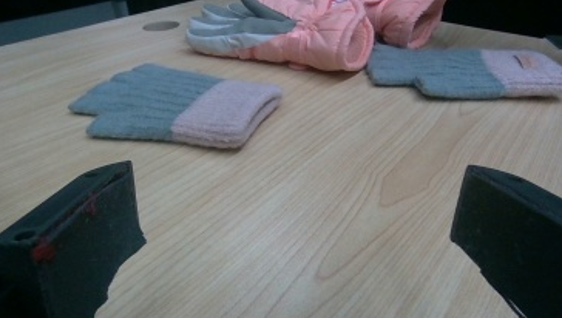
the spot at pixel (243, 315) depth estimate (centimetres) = 13
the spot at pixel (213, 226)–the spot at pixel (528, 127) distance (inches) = 9
